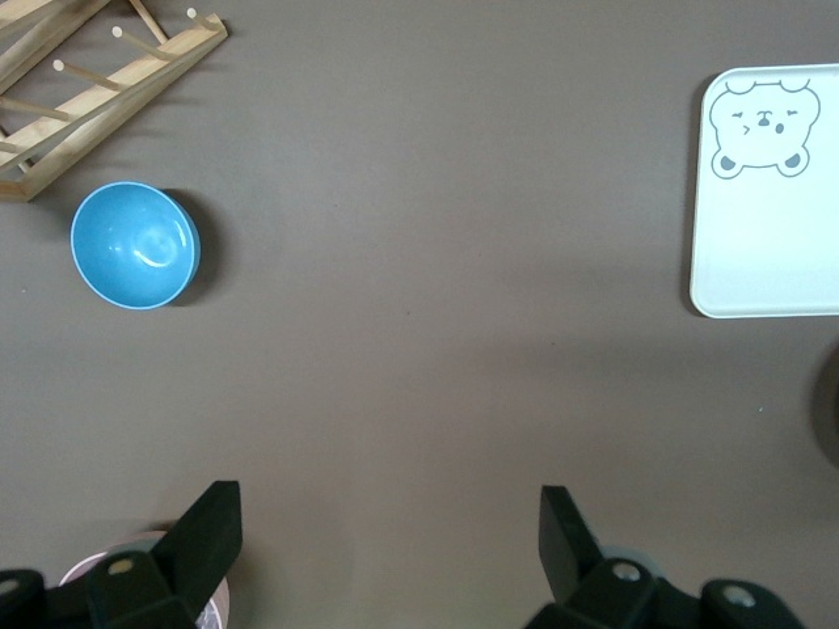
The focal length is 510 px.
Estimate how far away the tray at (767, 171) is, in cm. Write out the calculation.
True size ≈ 26.7 cm
Edges: (764, 68), (764, 316)
Size in the image = 316 - 68 = 248 px
Depth = focal length · true size / size in the image = 510 · 26.7 / 248 = 54.9 cm
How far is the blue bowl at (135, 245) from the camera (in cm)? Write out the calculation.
True size ≈ 13.2 cm
Edges: (91, 287), (176, 202)
Size in the image = √((176 - 91)² + (287 - 202)²) = 120 px
Depth = focal length · true size / size in the image = 510 · 13.2 / 120 = 56.1 cm
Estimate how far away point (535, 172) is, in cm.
56.1
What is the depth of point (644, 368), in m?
0.598
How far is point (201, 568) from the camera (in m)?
0.124
